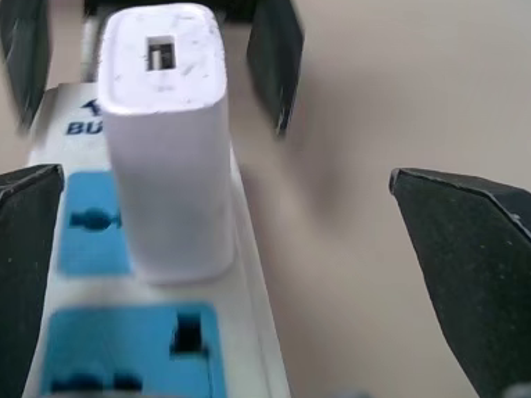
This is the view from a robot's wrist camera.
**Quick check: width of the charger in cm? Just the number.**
2.3

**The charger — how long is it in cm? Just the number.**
6.2

